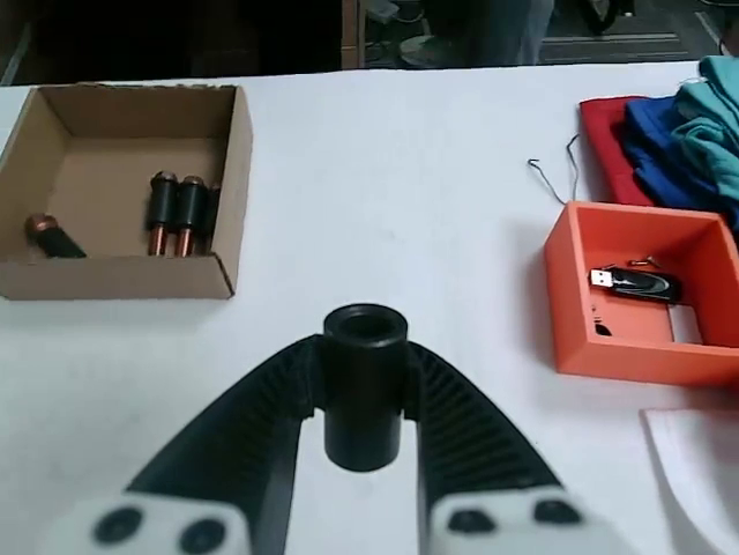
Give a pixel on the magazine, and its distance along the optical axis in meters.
I don't see the magazine anywhere in the frame.

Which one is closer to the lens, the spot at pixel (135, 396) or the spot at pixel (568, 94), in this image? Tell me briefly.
It's the spot at pixel (135, 396).

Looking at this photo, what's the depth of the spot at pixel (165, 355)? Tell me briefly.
Close to 0.324 metres.

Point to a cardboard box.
(116, 278)

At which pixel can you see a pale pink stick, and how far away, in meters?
There isn't a pale pink stick in this view.

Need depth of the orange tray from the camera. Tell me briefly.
The camera is 0.286 metres from the orange tray.

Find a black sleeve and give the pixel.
(363, 387)

